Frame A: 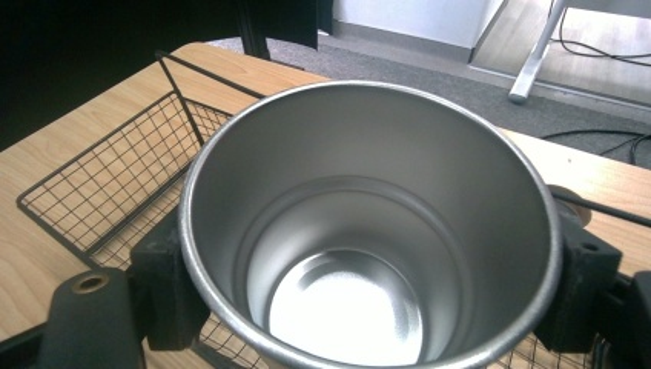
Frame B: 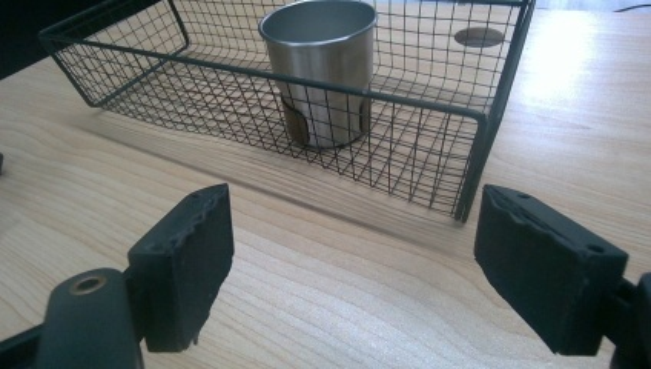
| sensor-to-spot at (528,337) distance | 153 mm |
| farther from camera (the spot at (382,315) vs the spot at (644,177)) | The spot at (644,177) |
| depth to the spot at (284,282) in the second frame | 187 mm |
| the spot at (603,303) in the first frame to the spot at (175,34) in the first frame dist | 1375 mm |
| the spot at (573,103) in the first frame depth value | 1495 mm |
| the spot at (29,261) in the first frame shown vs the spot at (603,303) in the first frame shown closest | The spot at (603,303) in the first frame shown |
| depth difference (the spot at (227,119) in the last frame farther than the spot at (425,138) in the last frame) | 53 mm |
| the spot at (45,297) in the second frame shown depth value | 200 mm |
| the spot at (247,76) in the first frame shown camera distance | 465 mm |
